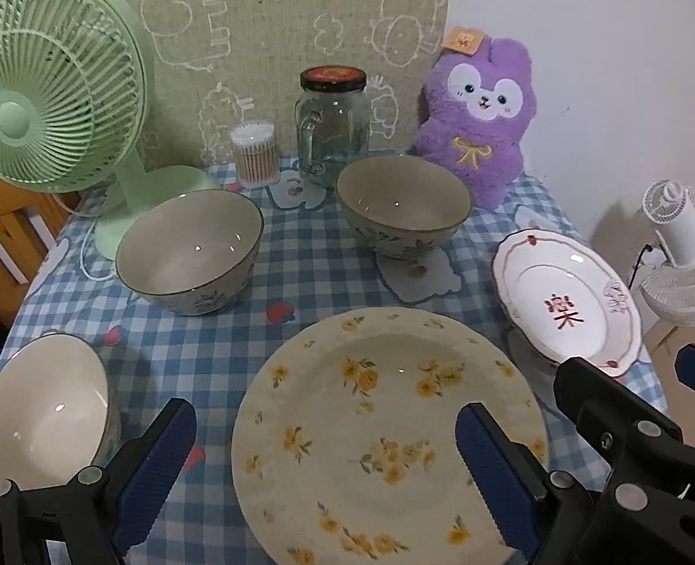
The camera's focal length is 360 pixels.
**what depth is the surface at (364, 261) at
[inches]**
~13.5in.

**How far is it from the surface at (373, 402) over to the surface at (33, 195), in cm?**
~57.2cm.

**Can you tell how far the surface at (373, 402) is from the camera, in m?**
~0.241m.

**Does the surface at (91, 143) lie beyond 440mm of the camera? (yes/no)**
No.

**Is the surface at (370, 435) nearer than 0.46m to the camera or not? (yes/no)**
Yes.

